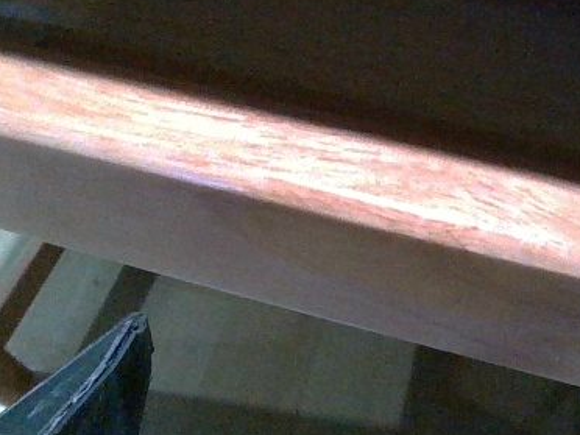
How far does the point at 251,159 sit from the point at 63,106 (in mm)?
39

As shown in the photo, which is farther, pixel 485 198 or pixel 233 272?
pixel 233 272

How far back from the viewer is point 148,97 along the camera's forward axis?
121 mm

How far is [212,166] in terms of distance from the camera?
0.110 meters

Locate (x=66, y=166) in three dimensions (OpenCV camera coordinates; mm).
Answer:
(-42, -10, 120)

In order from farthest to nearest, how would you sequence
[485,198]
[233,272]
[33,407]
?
[233,272], [485,198], [33,407]

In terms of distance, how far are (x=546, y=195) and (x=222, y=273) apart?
66mm

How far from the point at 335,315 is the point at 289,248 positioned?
0.021 meters

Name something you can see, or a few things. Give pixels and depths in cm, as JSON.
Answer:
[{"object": "tray board", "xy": [364, 208], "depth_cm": 10.4}]

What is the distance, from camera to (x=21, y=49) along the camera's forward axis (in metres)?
0.133

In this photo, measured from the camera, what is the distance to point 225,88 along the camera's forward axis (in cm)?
12.5

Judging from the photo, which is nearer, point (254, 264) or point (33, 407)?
point (33, 407)

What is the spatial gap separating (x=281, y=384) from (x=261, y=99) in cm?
74.1

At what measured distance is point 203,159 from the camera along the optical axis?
0.364ft

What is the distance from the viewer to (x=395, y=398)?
80.0 cm

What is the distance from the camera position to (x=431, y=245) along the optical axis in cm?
10.2

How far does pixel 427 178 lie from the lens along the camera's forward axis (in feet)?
0.349

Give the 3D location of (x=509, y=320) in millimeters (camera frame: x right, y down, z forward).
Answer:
(40, 19, 110)
